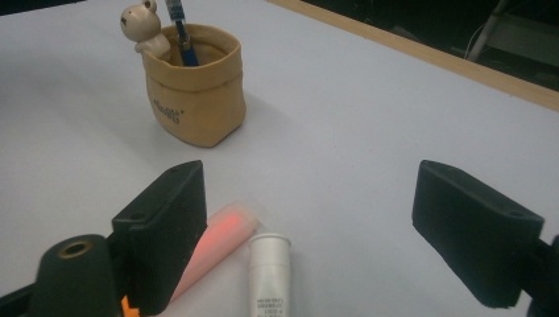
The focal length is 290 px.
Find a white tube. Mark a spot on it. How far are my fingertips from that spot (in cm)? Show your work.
Where the fingertips would meet: at (302, 180), depth ≈ 11.2 cm
White tube: at (270, 271), depth ≈ 15.6 cm
Forward = object depth - fingertip depth = 15.6 - 11.2 = 4.4 cm
Right of the fingertips ≈ -1.4 cm
Down from the fingertips ≈ 5.3 cm
Total distance = sqrt(forward^2 + right^2 + down^2) = sqrt(4.4^2 + (-1.4)^2 + 5.3^2) = 7.0 cm
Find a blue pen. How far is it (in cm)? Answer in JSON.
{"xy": [177, 16], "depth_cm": 22.3}
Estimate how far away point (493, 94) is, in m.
0.331
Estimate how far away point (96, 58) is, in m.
0.348
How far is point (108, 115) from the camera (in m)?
0.276
